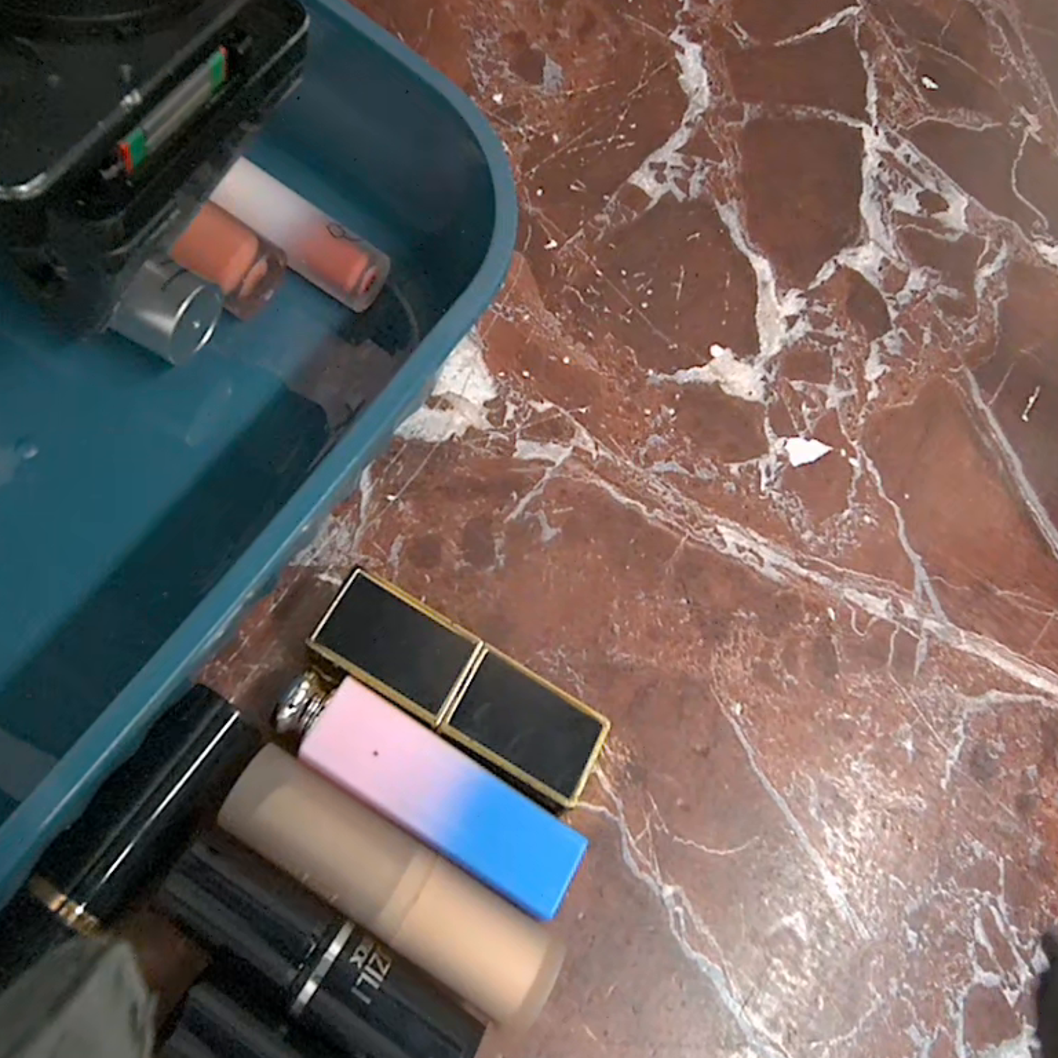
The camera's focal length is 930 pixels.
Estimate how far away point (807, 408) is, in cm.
31.9
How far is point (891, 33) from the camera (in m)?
0.420
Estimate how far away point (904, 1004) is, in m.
0.244
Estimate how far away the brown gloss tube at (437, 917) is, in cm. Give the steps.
Actual size: about 8.3 cm
Opposite edges: (240, 778), (547, 995)
Size in the image = sqrt((547 - 240)^2 + (995 - 778)^2) = 376 px
Depth = focal length * actual size / size in the image = 930 * 8.3 / 376 = 20.5 cm
